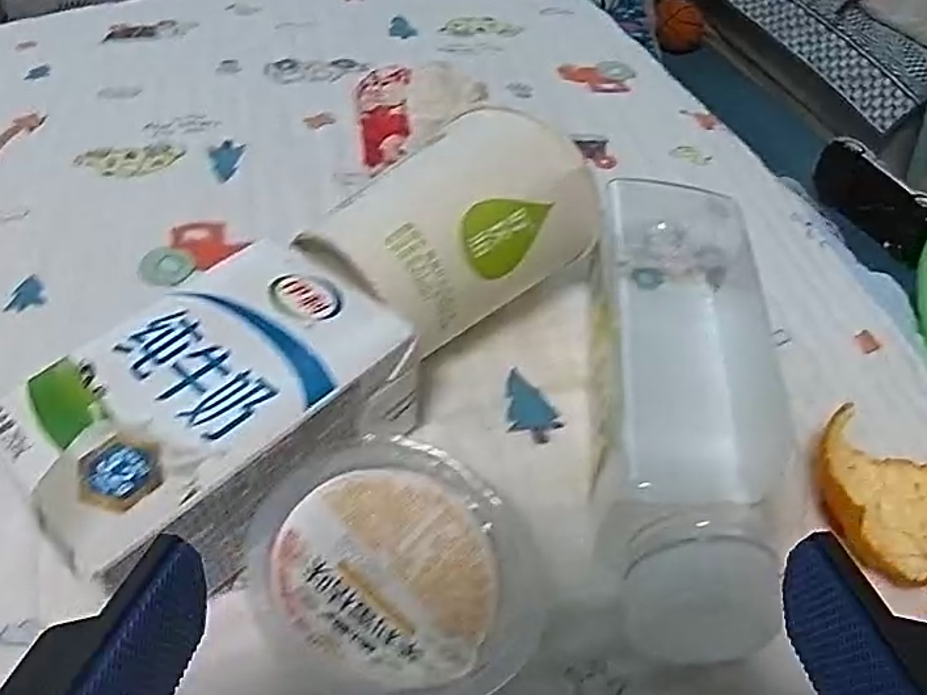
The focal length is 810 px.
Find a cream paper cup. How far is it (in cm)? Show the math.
Pixel: (458, 230)
Opposite edges: (408, 156), (512, 301)
Apparent size = √((512 − 408)² + (301 − 156)²) = 178 px
Actual size ≈ 5.6 cm
Distance from the camera = focal length × actual size ÷ apparent size = 810 × 5.6 ÷ 178 = 25.5 cm
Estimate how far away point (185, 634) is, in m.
0.096
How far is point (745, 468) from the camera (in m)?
0.202
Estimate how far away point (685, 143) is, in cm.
39.1
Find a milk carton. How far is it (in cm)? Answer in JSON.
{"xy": [268, 359], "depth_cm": 20.2}
